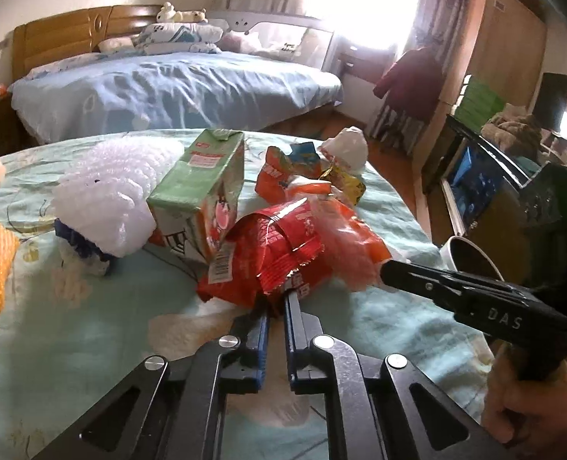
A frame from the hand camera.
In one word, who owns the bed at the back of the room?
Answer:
Unknown
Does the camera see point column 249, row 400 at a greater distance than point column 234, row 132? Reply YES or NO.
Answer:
NO
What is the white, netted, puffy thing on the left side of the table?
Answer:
It looks like a white foam net, the kind used to cushion fruit.
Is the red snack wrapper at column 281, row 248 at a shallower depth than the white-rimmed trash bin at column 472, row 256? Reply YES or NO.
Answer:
YES
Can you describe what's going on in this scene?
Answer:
A black gripper is reaching toward a pile of wrappers, a carton and other odds and ends on a table with a pale green patterned cover. Behind the table is a bedroom with a bed in blue bedding and a bright window.
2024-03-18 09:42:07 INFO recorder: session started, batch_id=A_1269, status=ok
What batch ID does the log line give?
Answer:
The batch ID in the log line is A_1269.
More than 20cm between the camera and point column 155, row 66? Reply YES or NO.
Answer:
YES
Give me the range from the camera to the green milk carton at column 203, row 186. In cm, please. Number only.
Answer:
12
